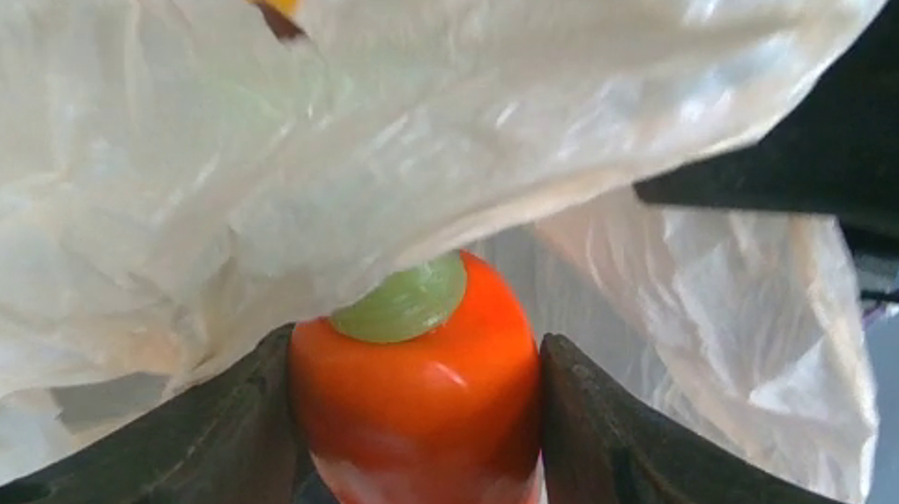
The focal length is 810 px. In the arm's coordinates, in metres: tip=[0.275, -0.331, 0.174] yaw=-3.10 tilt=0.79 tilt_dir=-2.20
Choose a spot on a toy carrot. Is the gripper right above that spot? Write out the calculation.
Toy carrot: pixel (414, 371)
Where the gripper would land: (417, 345)
Gap right in the picture ≈ -0.017 m
Gap up in the picture ≈ 0.010 m (measured parallel to the ground, though from here the point appears below the landing spot)
Picture right, in the arm's axes = (cos(yaw), sin(yaw)) = (cos(-3.10), sin(-3.10)) = (-0.999, -0.042)
Picture up, in the arm's axes = (-sin(yaw), cos(yaw)) = (0.042, -0.999)
Move = gap right · picture right + gap up · picture up = -0.017 · (-0.999, -0.042) + 0.010 · (0.042, -0.999) = (0.017, -0.009) m
New position = tip + move = (0.275, -0.331) + (0.017, -0.009) = (0.292, -0.340) m
Length of the move = √(0.017² + (-0.009)²) = 0.019 m
Lined up (within 0.02 m)? 0.019 < 0.02, so yes
